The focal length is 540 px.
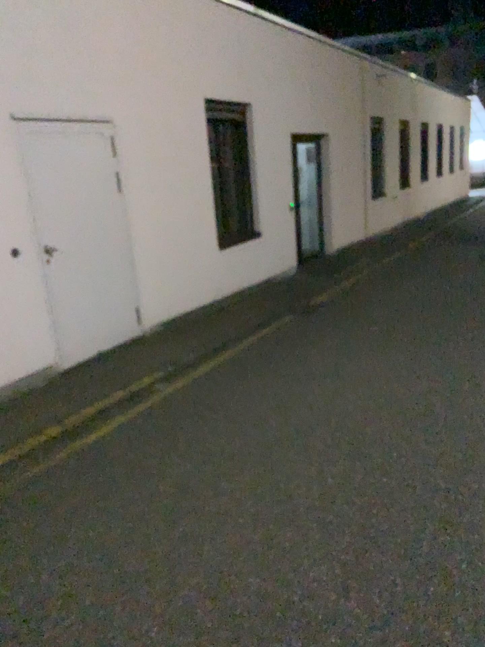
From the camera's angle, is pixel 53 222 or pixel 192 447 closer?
pixel 192 447

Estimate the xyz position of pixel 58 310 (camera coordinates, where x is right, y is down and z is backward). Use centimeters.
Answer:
(-155, -5, -458)

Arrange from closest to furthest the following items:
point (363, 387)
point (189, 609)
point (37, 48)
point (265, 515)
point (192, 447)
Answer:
point (189, 609), point (265, 515), point (192, 447), point (363, 387), point (37, 48)

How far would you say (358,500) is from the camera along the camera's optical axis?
256 centimetres

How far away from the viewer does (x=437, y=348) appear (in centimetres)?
448

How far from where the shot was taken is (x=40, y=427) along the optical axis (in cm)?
368

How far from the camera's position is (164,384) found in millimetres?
4312

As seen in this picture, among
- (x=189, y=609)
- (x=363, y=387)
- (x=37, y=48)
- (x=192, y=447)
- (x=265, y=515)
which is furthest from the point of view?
(x=37, y=48)

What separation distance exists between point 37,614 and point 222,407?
192cm

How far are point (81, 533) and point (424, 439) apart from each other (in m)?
1.89

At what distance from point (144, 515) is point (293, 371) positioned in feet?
6.58

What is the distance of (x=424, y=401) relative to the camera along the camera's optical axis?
3.55 meters

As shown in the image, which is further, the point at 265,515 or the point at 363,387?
the point at 363,387

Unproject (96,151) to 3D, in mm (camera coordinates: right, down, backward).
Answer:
(-1309, -1483, -4875)

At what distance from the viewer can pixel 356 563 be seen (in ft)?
7.07

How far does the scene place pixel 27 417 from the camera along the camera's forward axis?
3.83 m

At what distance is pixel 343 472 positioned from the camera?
2811mm

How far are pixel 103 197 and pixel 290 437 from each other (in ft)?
9.71

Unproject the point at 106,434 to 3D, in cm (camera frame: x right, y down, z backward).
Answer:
(-88, 77, -352)

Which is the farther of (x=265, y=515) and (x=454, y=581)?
(x=265, y=515)

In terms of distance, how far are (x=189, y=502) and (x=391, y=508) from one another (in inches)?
38.0

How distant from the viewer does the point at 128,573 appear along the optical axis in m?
2.22

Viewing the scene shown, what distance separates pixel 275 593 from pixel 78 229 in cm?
358
